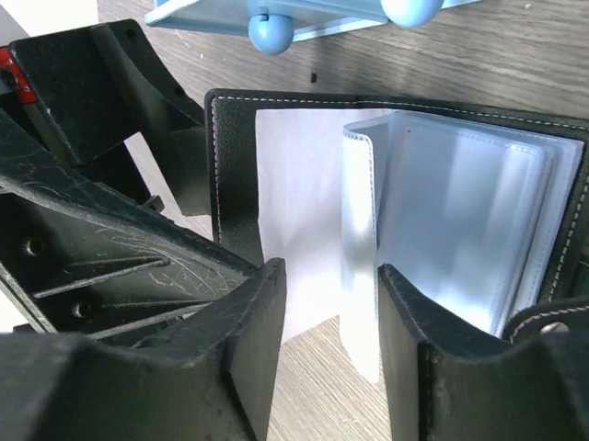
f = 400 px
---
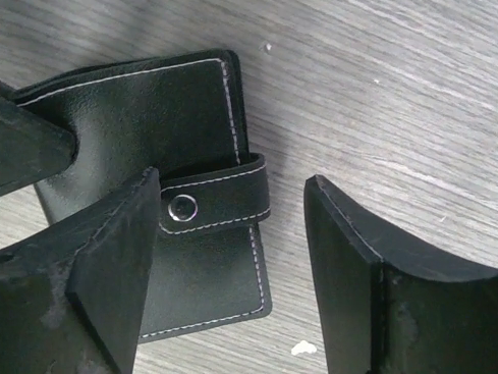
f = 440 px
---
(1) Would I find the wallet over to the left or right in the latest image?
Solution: left
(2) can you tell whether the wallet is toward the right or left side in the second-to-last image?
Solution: right
